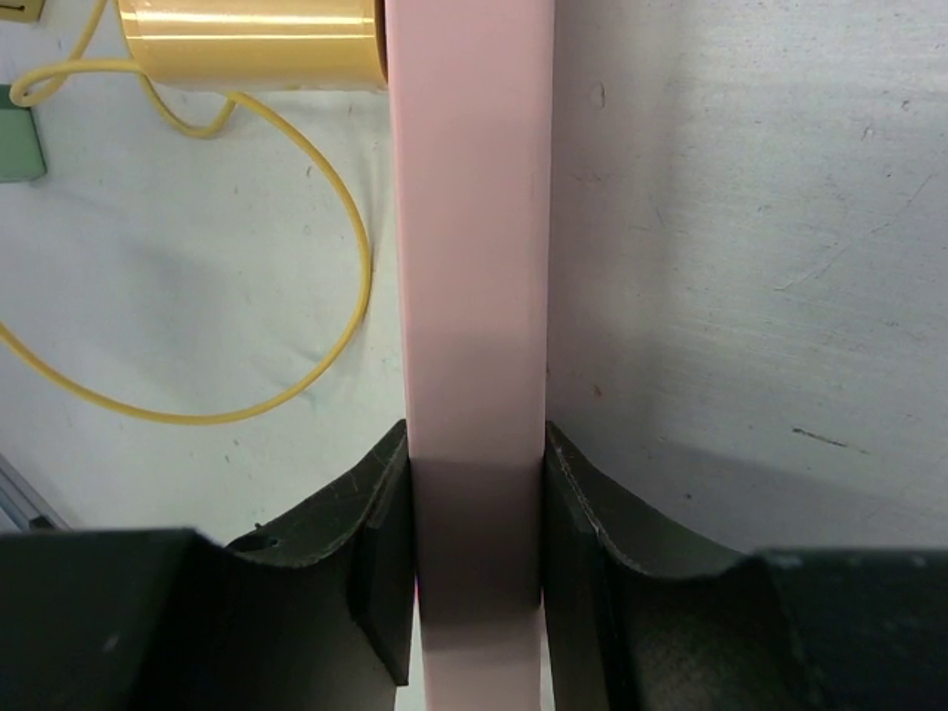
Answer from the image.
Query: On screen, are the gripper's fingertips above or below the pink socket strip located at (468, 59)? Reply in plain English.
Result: In the picture, the gripper's fingertips are below the pink socket strip located at (468, 59).
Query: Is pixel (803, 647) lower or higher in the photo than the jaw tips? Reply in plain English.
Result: In the photo, pixel (803, 647) appears lower than the jaw tips.
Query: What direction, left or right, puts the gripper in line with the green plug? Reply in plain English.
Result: Left!
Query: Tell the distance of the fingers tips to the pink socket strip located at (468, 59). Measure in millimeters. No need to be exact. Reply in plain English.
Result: Around 88 millimetres to the pink socket strip.
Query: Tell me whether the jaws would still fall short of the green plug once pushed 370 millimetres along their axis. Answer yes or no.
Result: no
